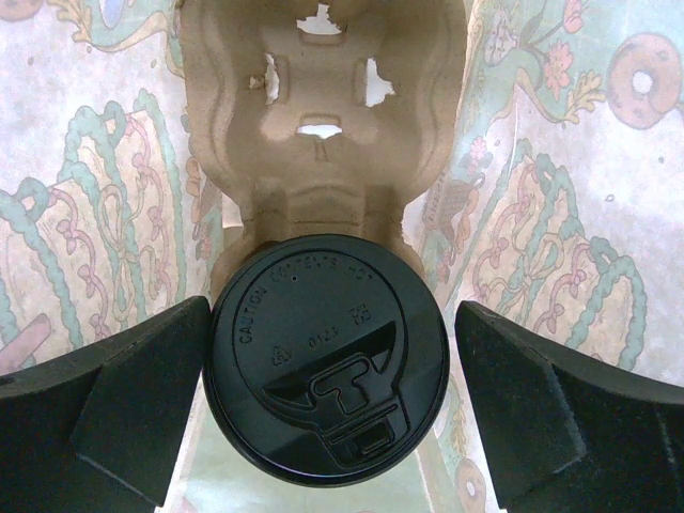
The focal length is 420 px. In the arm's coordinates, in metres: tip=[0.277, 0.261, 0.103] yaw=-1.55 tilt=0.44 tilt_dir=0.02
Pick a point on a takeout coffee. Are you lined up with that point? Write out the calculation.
Takeout coffee: pixel (326, 358)
Going straight down, the gripper lands at: (331, 308)
Gap right in the picture ≈ -0.001 m
Gap up in the picture ≈ -0.014 m
Picture right, in the arm's axes = (cos(yaw), sin(yaw)) = (cos(-1.55), sin(-1.55)) = (0.021, -1.000)
Picture up, in the arm's axes = (-sin(yaw), cos(yaw)) = (1.000, 0.021)
Move = gap right * picture right + gap up * picture up = -0.001 * (0.021, -1.000) + (-0.014) * (1.000, 0.021) = (-0.014, 0.001) m
New position = tip + move = (0.277, 0.261) + (-0.014, 0.001) = (0.263, 0.262) m
Length of the move = sqrt((-0.014)^2 + 0.001^2) = 0.014 m
Lined up (within 0.02 m)? 0.014 < 0.02, so yes
